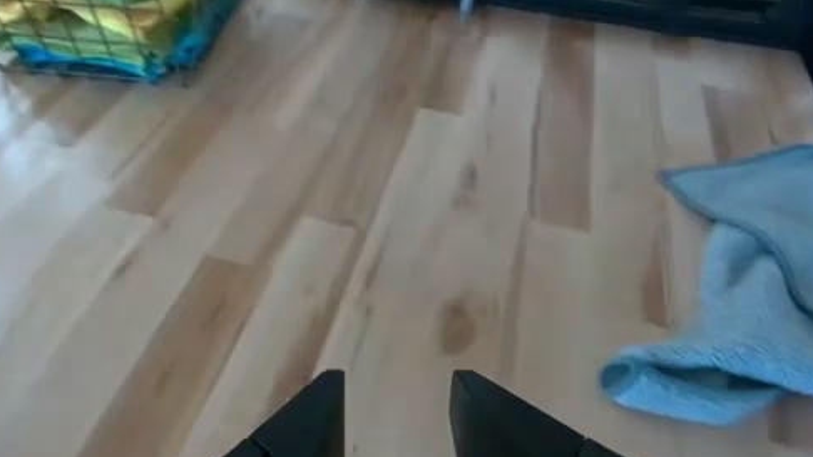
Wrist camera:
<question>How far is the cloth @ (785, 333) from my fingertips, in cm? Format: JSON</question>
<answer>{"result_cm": 25.0}</answer>
